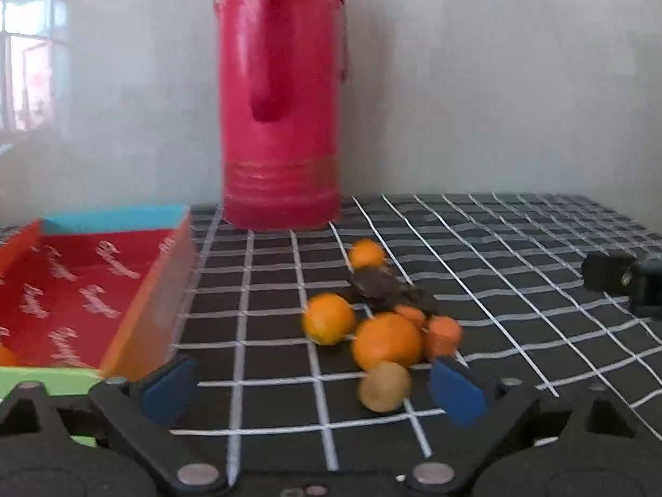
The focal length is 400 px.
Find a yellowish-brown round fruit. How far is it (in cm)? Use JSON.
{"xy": [385, 386], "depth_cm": 19.6}
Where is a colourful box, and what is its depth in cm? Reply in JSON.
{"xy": [43, 288], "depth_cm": 32.1}
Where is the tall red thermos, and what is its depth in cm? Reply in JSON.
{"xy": [282, 83], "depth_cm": 38.5}
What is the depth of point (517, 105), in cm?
57.9
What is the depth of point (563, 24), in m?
0.525
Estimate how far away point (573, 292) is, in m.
0.318
